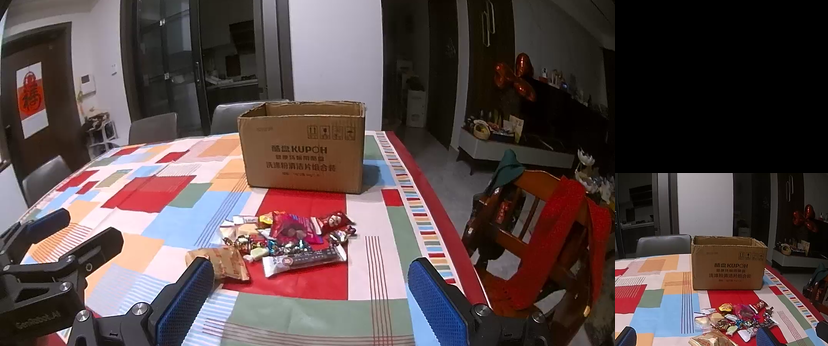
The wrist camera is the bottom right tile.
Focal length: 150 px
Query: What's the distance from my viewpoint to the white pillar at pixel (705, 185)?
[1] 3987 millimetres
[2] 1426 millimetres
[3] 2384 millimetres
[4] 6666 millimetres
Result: [2]
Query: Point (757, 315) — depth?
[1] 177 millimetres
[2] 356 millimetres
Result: [2]
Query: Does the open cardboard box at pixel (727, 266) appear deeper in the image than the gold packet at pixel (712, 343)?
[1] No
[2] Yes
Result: [2]
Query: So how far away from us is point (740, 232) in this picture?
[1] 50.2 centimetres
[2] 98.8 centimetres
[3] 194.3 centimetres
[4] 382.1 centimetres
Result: [4]
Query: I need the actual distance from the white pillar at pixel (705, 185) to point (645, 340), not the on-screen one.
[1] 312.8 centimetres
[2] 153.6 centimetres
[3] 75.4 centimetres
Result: [2]
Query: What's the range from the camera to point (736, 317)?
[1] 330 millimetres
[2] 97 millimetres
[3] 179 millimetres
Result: [1]
